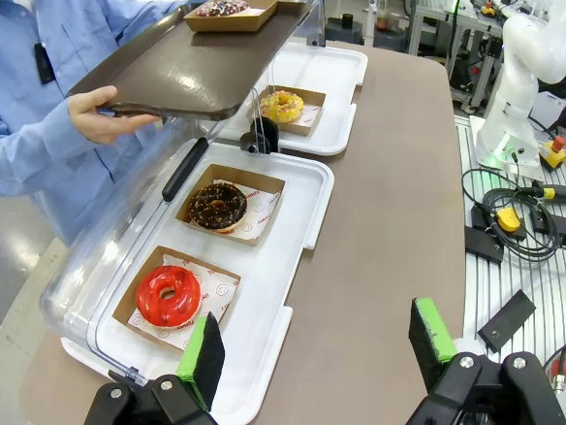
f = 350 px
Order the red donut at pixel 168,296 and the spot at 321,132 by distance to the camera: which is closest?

the red donut at pixel 168,296

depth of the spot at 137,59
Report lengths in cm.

49.2 cm

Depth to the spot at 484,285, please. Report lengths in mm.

646 mm

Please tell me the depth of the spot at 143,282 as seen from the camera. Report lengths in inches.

17.8 in

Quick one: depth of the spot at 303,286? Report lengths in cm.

49.6 cm

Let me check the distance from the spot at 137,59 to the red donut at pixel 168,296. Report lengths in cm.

36.8 cm

